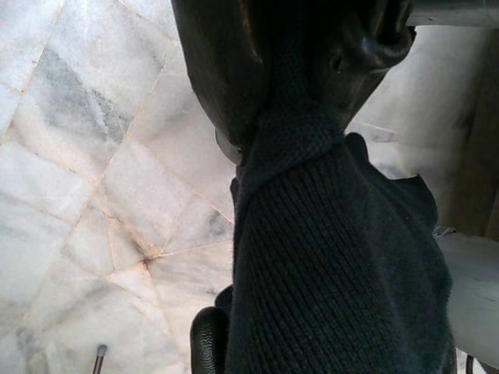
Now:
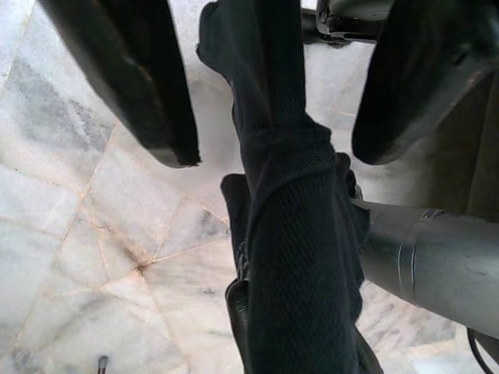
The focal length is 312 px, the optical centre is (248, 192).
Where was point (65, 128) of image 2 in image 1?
[85, 118]
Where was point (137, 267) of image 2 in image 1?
[143, 260]
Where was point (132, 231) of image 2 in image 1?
[141, 223]
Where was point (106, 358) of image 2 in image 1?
[105, 347]
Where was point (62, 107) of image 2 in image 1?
[85, 96]
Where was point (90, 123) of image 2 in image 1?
[109, 114]
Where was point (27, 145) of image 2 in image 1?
[49, 131]
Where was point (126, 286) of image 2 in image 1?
[131, 277]
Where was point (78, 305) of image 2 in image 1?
[83, 291]
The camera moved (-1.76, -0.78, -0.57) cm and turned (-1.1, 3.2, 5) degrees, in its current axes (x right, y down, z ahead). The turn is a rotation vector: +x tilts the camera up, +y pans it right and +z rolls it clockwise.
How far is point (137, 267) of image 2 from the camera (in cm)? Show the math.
Same point in image 1: (143, 260)
Lens distortion: small
With the camera's turn undone = (143, 260) rotated by (1.1, -3.2, -5) degrees = (130, 265)
Shift in x = 130 − 137 = -7 px, too small to triangulate
Depth ≈ 85.2 cm
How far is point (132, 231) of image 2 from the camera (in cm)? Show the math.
Same point in image 1: (141, 223)
Lens distortion: small
With the camera's turn undone = (141, 223) rotated by (1.1, -3.2, -5) degrees = (124, 228)
Shift in x = 124 − 132 = -8 px, too small to triangulate
Depth ≈ 81.1 cm
